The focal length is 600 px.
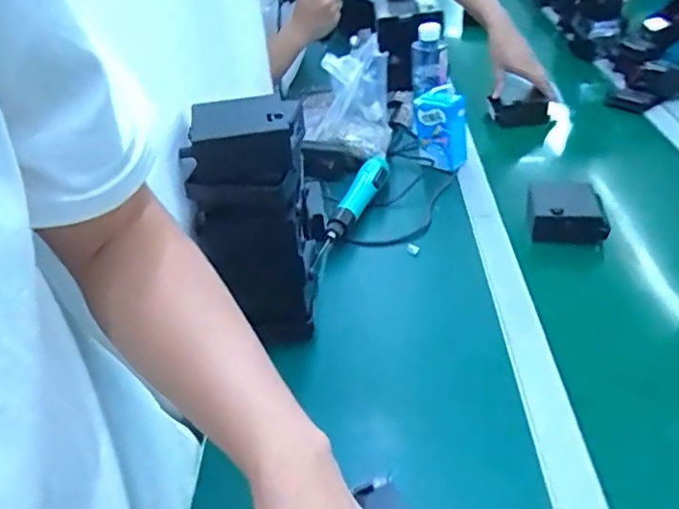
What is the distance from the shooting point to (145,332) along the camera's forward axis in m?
0.360

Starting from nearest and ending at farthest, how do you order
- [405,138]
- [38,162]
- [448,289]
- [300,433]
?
1. [38,162]
2. [300,433]
3. [448,289]
4. [405,138]

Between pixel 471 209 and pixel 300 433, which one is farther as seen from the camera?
pixel 471 209

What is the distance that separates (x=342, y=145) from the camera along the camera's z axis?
0.923 meters

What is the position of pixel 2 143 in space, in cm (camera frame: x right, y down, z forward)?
(-13.4, -4.4, 23.8)

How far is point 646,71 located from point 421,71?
45.5 cm

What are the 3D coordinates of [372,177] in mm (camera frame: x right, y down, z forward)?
(47, -109, 850)

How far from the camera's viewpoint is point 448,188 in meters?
0.907

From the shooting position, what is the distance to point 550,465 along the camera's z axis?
0.517m

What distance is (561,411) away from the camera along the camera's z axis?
563 millimetres

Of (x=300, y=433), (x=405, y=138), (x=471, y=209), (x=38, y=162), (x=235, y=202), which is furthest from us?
(x=405, y=138)

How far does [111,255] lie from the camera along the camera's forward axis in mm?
362

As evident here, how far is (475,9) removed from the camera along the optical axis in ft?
3.371

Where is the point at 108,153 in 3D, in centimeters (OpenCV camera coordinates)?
(-11.1, -4.8, 28.7)

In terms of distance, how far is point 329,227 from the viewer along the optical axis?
0.767m

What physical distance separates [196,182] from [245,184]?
0.048m

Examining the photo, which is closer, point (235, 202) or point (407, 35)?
point (235, 202)

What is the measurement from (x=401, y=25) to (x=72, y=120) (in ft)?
3.286

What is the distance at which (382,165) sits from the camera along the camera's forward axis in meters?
0.875

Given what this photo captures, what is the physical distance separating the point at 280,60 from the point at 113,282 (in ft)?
3.069

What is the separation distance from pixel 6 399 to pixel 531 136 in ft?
3.205

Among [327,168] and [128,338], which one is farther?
[327,168]

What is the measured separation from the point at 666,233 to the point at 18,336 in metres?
1.083
